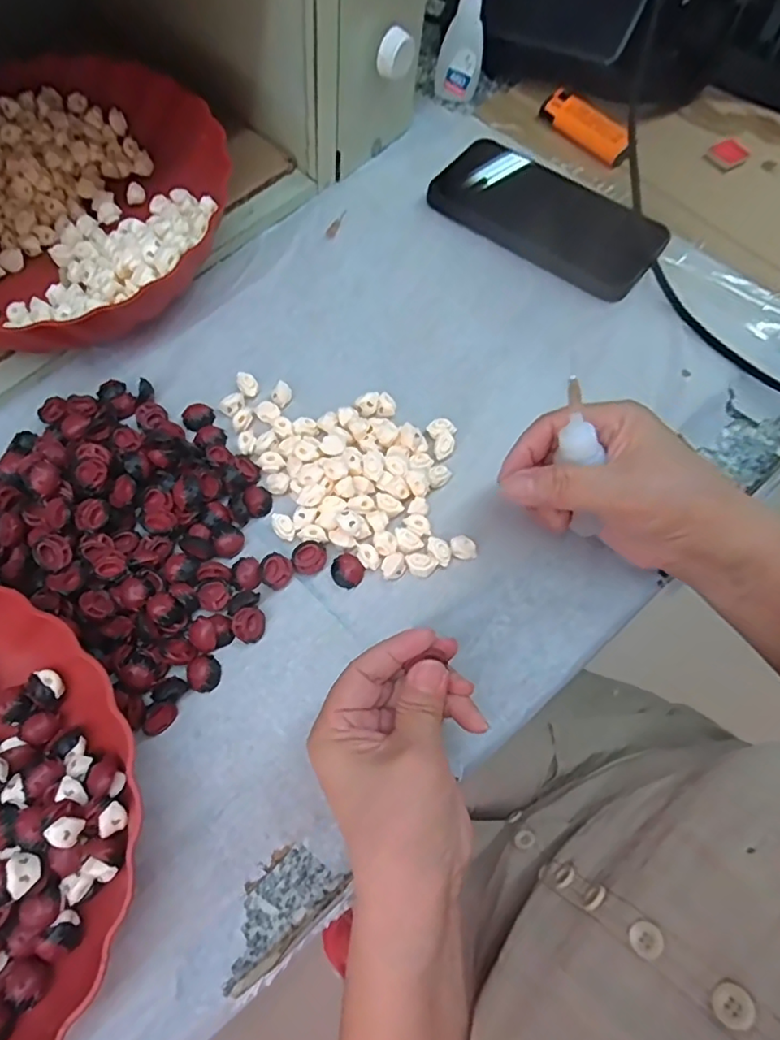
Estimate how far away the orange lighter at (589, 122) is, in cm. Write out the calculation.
Edge pixels: (546, 100), (626, 155)
True size across the view ≈ 7.7 cm
Size in the image = √((626 - 546)² + (155 - 100)²) = 97 px
Focal length ≈ 560 px
Depth = focal length × true size / size in the image = 560 × 7.7 / 97 = 44.5 cm
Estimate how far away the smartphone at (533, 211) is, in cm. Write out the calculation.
Edge pixels: (447, 167), (647, 271)
True size across the view ≈ 16.5 cm
Size in the image = √((647 - 447)² + (271 - 167)²) = 225 px
Depth = focal length × true size / size in the image = 560 × 16.5 / 225 = 41.1 cm
